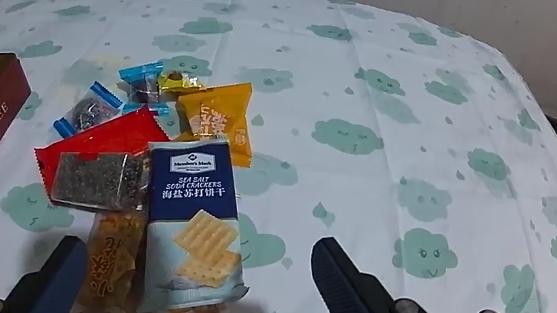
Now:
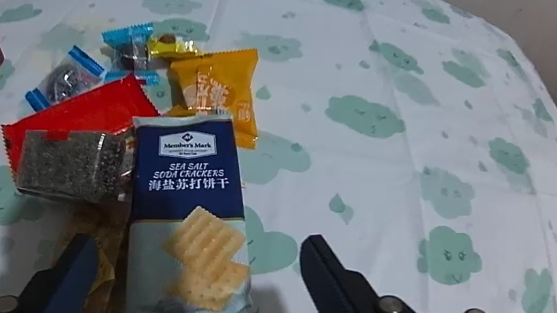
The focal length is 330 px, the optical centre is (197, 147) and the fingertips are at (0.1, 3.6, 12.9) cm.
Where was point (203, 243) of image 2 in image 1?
[205, 237]
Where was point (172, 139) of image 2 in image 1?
[180, 159]
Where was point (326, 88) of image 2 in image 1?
[313, 113]
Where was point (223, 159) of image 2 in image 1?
[221, 174]
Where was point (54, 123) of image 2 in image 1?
[82, 147]
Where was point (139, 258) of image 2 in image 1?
[155, 251]
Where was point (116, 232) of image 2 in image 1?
[136, 232]
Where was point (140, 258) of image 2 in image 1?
[155, 250]
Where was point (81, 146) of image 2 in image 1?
[108, 165]
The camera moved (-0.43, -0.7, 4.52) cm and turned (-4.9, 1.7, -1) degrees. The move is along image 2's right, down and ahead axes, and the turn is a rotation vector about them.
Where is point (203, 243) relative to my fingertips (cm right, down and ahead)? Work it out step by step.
Same point in image 1: (205, 237)
Lens distortion: small
Without the rotation = (205, 237) rotated by (4.9, -1.7, 1) degrees = (194, 207)
Parallax in y = 207 - 243 = -36 px
Pixels from centre = 207 - 147 = 60 px
Depth = (focal length * move down - pixels from centre * move ahead) / parallax = (330 * (-0.7) - 60 * 4.52) / (-36) = (-231 - 271.2) / (-36) = -502.2 / (-36) = 13.9 cm
Right of the camera ≈ 0.3 cm
Down from the camera ≈ 4.2 cm
From the fingertips = (right, down, depth) - fingertips = (0.3, 4.2, 13.9) - (0.1, 3.6, 12.9) = (0.2, 0.6, 1.0) cm
Would the fingertips close on that exact spot? maybe
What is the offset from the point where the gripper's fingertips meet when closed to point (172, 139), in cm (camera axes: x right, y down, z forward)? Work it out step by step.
Same point in image 1: (180, 159)
Lens distortion: small
Without the rotation = (180, 159) rotated by (4.9, -1.7, 1) degrees = (170, 130)
Parallax in y = 130 - 139 = -9 px, too small to triangulate
Depth ≈ 17.5 cm
Right of the camera = (x - centre x) * depth / focal length = (172 - 197) * 17.5 / 330 = -1.3 cm
Down from the camera = (y - centre y) * depth / focal length = (139 - 147) * 17.5 / 330 = -0.4 cm
From the fingertips = (right, down, depth) - fingertips = (-1.3, -0.4, 17.5) - (0.1, 3.6, 12.9) = (-1.4, -4.0, 4.6) cm
Would the fingertips close on that exact spot? no
